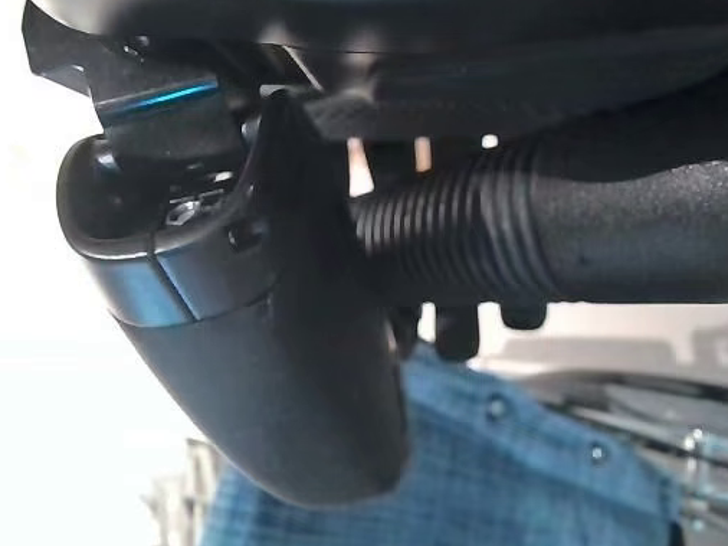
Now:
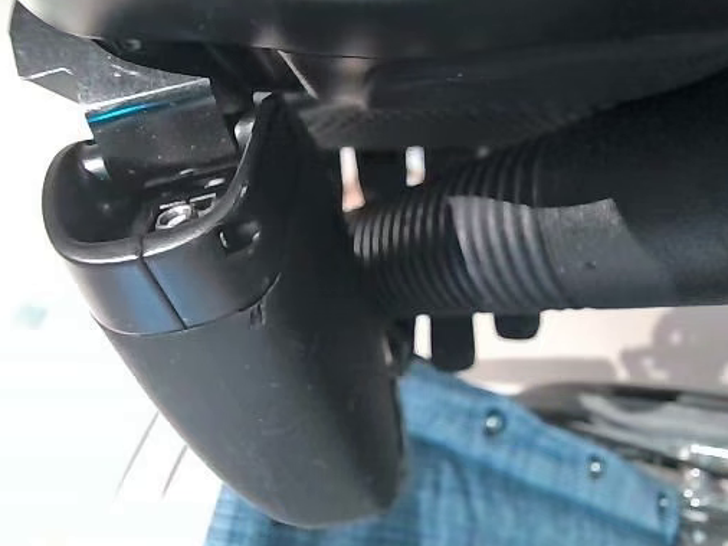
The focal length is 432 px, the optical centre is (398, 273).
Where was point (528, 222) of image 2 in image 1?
moved
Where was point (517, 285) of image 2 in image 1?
on the gripper
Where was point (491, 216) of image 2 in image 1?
moved
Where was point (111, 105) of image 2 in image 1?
moved
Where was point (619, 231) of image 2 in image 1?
moved
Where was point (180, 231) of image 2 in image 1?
moved
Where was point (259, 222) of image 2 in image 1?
on the gripper
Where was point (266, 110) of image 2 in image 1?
on the gripper
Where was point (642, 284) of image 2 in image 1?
on the gripper
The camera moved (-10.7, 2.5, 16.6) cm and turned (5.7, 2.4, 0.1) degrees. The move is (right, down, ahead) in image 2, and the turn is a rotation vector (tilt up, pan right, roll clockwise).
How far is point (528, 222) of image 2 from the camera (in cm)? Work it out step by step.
Match in image 1: it moved, so can't triangulate
Depth by eye ≈ 6.7 cm
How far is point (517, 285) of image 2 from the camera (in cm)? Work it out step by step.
Match in image 1: it moves with the camera, so can't triangulate
Depth by eye ≈ 7.1 cm
